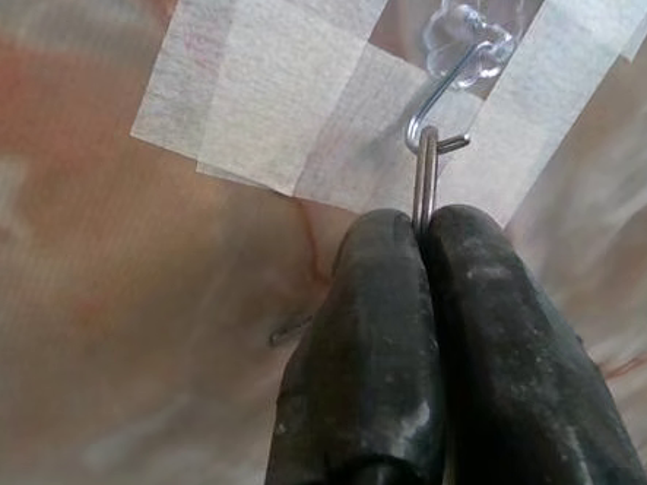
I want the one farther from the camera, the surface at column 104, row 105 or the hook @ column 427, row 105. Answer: The hook @ column 427, row 105
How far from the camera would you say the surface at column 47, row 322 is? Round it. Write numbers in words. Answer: Eleven centimetres
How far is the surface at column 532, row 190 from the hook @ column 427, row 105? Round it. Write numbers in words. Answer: Five centimetres
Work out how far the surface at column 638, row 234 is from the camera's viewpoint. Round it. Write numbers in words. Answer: Twenty centimetres
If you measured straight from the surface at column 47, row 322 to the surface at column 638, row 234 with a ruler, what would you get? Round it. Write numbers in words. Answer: Eighteen centimetres
